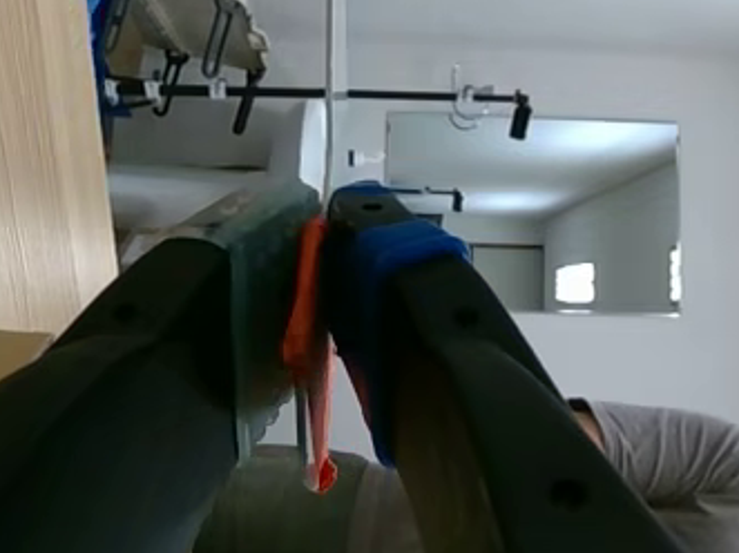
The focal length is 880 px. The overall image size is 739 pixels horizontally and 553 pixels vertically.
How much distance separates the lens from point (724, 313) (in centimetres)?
252.1

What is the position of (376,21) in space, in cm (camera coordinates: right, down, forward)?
(1.8, -70.3, 234.3)

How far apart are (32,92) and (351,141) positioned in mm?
2126

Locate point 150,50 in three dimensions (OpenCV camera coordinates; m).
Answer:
(-0.604, -0.627, 2.381)

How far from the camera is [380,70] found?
2.53 m

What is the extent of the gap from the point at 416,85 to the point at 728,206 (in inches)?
38.85

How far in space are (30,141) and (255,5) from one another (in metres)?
1.90

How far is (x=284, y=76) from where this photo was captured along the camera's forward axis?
8.130 feet

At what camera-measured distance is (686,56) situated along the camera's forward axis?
2505 millimetres

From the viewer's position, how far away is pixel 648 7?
2.16m

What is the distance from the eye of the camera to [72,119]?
0.49 meters

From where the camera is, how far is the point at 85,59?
50.7cm

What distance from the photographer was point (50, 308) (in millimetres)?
484

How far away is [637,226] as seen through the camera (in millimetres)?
2676

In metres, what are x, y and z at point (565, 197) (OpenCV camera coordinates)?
(0.653, -0.266, 2.873)

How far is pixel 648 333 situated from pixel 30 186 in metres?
2.32
